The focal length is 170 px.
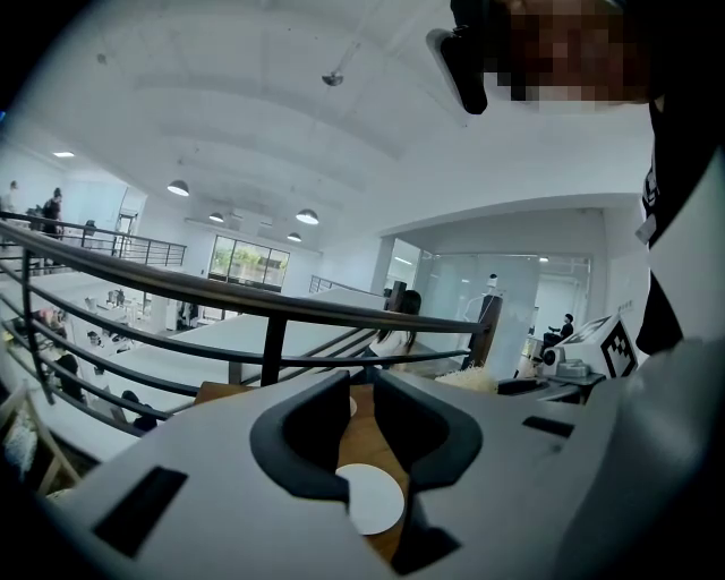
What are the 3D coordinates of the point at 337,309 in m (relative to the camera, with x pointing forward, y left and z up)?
(0.589, 0.084, -0.068)

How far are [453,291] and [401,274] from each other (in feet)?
4.438

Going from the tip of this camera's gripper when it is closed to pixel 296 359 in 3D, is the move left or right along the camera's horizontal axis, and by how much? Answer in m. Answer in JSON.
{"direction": "left", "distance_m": 0.237}

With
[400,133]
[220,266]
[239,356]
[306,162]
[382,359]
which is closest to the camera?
[239,356]

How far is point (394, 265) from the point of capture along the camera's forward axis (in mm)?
4237

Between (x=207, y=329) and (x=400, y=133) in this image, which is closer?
(x=207, y=329)

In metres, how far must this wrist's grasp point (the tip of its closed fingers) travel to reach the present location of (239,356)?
0.554

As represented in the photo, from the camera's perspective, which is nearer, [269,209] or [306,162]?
[306,162]

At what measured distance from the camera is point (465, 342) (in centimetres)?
312.3

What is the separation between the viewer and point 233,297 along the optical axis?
422 mm

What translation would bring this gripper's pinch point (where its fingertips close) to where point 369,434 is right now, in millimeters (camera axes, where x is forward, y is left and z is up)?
(260, -15, -323)

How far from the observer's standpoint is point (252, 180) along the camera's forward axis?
11.974 ft

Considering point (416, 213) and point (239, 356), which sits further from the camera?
point (416, 213)

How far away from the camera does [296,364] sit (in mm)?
555

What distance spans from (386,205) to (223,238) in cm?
524.1

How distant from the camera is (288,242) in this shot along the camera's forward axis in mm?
5618

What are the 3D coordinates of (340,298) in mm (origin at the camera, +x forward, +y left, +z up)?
(2314, 282, -111)

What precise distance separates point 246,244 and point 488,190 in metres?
6.353

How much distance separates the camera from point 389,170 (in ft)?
10.864

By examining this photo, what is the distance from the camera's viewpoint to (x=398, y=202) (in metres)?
3.144

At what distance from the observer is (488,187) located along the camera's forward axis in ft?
5.403

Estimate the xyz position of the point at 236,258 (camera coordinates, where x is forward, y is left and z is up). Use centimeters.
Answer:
(486.4, 410.1, 103.9)

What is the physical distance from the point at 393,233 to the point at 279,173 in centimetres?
319.6

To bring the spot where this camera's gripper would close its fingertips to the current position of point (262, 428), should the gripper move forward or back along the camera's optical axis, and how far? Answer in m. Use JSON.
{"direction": "back", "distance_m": 0.063}

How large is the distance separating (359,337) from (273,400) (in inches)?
100.68

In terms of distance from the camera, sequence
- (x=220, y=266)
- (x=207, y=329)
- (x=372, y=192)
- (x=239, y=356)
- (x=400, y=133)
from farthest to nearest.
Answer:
(x=220, y=266), (x=372, y=192), (x=400, y=133), (x=207, y=329), (x=239, y=356)

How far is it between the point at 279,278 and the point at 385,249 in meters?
3.728
